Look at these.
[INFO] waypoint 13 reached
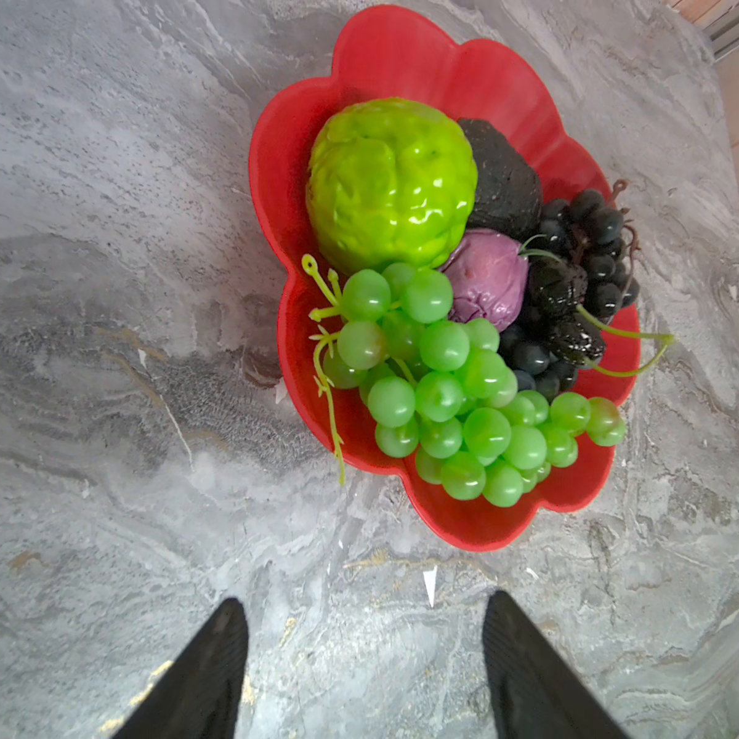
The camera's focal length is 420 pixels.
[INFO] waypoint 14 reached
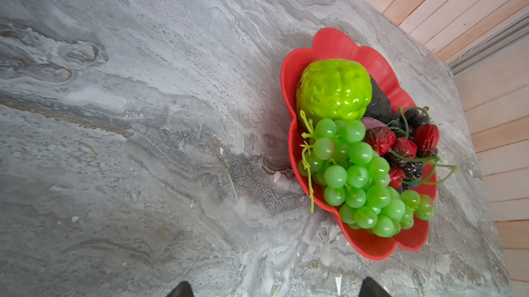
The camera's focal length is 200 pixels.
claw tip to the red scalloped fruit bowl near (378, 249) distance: 14.2 centimeters
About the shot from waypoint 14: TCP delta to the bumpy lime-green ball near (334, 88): right 5.5 centimeters, up 7.5 centimeters and forward 13.4 centimeters
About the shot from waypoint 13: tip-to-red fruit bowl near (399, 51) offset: right 2.0 centimeters, up 13.2 centimeters and forward 18.8 centimeters
